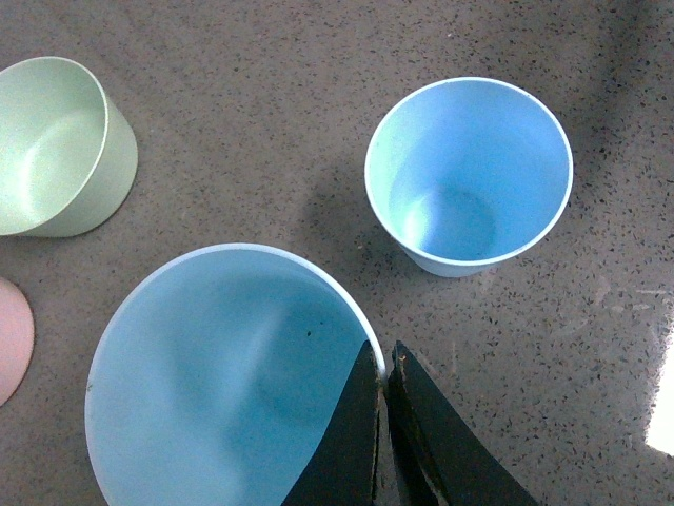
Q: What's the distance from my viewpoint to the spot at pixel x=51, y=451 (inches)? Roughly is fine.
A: Approx. 10 inches
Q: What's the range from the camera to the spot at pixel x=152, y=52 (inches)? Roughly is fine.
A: Approx. 12 inches
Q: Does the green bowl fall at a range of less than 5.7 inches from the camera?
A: No
